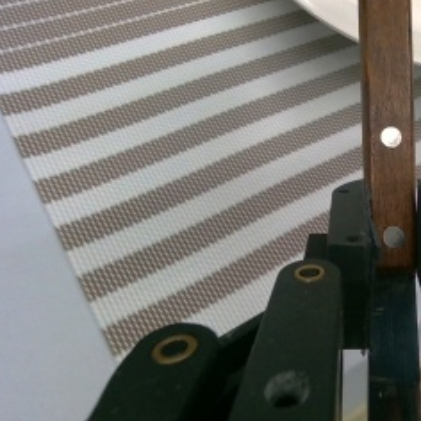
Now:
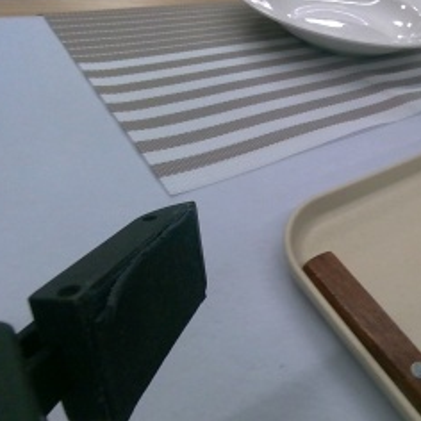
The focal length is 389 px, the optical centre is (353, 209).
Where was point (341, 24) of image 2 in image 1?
out of view
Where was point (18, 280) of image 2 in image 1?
out of view
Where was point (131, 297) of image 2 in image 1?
on the gripper
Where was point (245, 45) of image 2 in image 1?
[252, 11]
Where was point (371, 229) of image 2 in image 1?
out of view
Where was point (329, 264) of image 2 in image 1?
out of view
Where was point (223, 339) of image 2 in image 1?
out of view
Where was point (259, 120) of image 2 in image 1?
[262, 208]
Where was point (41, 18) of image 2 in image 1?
out of view
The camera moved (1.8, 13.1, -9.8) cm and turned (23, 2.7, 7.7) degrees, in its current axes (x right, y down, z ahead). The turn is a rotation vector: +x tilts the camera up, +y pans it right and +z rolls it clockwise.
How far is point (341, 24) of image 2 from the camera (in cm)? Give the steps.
Same point in image 1: out of view, so can't triangulate
Estimated depth ≈ 39.0 cm
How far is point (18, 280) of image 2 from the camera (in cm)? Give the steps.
Same point in image 1: out of view, so can't triangulate
Estimated depth ≈ 15.1 cm
